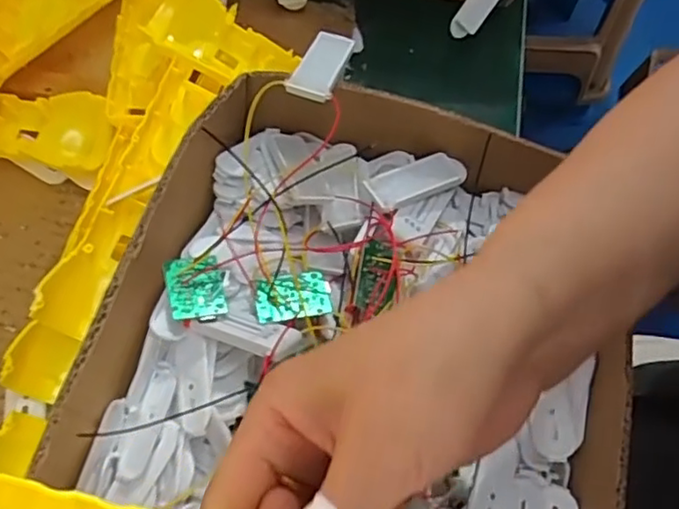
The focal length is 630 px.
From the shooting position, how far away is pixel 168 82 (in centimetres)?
34.7

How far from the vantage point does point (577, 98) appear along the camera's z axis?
4.122 ft

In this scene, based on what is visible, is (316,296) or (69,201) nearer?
(316,296)

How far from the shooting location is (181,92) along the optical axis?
34.7 cm

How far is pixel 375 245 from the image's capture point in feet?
0.998

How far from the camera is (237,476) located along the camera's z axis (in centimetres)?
20.0

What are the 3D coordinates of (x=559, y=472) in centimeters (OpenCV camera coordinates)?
(10.2, 10.1, 30.0)

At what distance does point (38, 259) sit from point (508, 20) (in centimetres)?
36.8

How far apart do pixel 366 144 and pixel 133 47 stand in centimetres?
16.5

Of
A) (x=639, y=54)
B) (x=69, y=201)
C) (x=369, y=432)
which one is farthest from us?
(x=639, y=54)

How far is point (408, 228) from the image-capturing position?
32.2 cm

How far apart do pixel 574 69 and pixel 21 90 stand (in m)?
1.058

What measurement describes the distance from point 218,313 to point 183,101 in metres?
0.129

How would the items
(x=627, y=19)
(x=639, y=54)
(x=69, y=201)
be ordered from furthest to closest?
(x=639, y=54) → (x=627, y=19) → (x=69, y=201)

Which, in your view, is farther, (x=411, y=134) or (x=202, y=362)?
(x=411, y=134)

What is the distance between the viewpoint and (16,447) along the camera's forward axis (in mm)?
307

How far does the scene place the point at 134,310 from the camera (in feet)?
0.960

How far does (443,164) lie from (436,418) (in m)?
0.189

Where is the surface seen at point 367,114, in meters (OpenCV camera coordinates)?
(0.014, -0.073, 0.330)

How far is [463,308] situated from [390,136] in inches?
6.53

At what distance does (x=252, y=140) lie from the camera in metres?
0.351

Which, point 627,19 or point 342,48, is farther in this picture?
point 627,19

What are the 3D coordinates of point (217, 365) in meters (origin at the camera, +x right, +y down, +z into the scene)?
(-0.059, 0.053, 0.302)
